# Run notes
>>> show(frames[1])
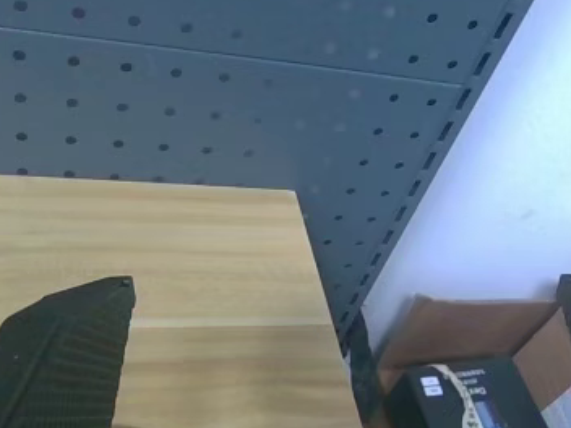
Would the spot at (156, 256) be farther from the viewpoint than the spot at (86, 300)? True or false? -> True.
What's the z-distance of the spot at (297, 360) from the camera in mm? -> Approx. 308 mm.
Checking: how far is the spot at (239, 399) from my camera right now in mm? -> Approx. 281 mm.
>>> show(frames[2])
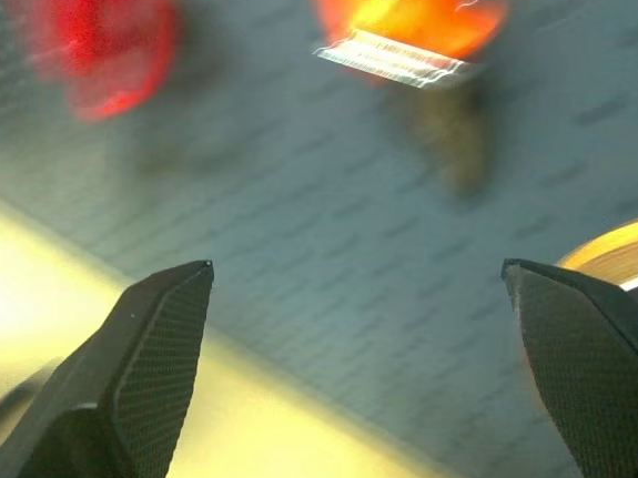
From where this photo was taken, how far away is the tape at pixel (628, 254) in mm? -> Approx. 146 mm.
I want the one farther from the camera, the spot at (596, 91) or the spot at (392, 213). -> The spot at (392, 213).
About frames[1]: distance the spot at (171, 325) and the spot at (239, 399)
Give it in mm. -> Approx. 50 mm.
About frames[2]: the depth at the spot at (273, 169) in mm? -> Approx. 213 mm.
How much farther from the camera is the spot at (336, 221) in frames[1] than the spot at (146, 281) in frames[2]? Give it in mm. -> 353 mm.
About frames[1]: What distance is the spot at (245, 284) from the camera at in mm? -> Approx. 336 mm.
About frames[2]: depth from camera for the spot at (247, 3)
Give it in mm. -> Approx. 171 mm.
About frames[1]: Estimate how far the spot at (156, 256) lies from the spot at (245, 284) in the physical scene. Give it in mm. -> Approx. 49 mm.
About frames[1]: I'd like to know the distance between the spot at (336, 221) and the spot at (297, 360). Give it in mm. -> Approx. 148 mm.
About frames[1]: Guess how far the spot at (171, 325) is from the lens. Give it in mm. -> Approx. 303 mm.
